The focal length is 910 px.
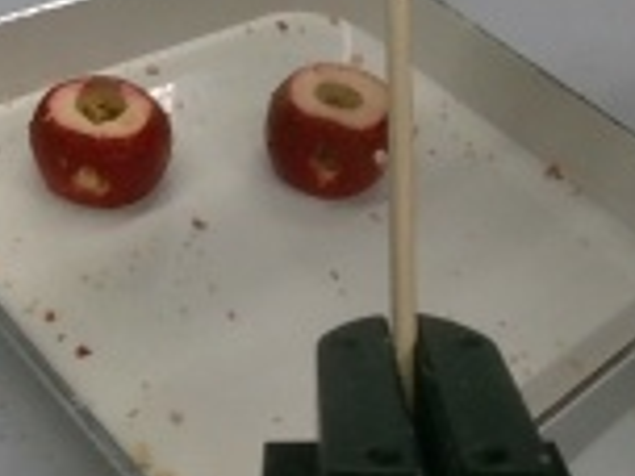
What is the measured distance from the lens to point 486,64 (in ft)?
0.804

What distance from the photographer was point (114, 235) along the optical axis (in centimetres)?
19.2

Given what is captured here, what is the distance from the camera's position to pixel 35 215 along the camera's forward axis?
193 millimetres

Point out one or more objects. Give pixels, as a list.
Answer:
- bare skewer (394,93)

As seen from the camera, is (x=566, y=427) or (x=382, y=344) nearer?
(x=382, y=344)

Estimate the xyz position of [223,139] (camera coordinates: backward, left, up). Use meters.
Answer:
(-0.221, 0.023, 0.023)

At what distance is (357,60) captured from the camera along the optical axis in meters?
0.254

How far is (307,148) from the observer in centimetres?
20.1

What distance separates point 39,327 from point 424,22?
0.139m

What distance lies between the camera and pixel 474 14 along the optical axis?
0.959 feet

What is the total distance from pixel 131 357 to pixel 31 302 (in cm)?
2.3

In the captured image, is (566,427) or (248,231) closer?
(566,427)

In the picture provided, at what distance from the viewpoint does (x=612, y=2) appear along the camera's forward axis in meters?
0.314

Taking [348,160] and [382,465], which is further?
[348,160]

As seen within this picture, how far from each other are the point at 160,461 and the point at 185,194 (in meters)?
0.070

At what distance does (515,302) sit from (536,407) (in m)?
0.028

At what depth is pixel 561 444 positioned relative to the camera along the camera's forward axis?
17.4 centimetres

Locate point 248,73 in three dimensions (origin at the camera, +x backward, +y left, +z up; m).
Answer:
(-0.243, 0.018, 0.042)
